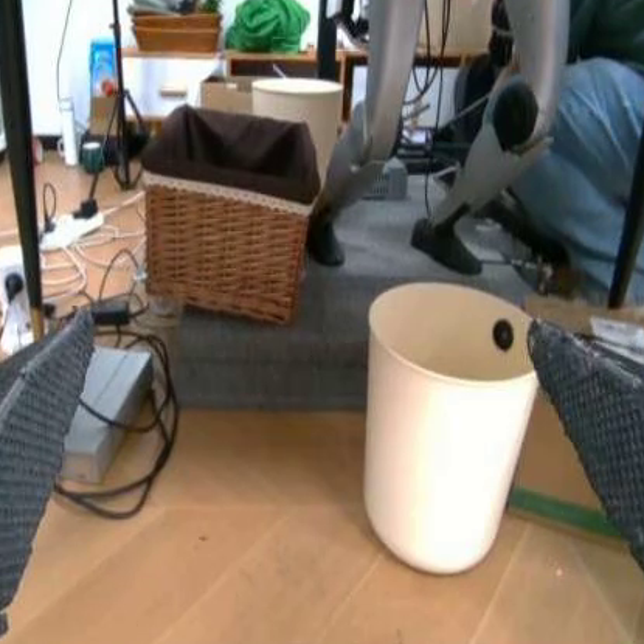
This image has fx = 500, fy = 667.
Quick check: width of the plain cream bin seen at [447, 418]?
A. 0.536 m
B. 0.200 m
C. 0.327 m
B
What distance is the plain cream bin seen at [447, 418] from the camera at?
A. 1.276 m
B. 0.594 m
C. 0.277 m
B
